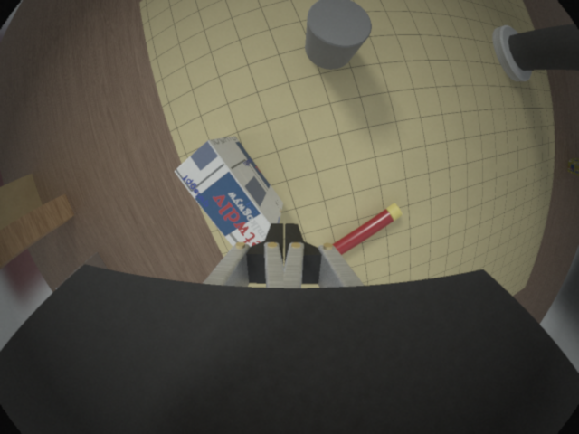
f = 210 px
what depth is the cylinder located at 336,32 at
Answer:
0.112 m
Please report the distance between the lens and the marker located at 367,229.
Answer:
0.231 m
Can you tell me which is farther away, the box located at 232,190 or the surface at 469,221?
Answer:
The surface at 469,221
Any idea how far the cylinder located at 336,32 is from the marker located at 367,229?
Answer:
0.197 m
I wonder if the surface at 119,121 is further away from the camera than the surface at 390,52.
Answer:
Yep
